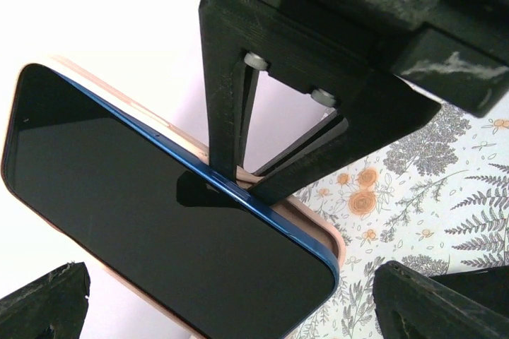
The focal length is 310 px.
What is the distance between the camera and the black phone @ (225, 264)?
[a] 4.6 inches [b] 1.2 inches [c] 2.3 inches [d] 0.6 inches
Answer:
a
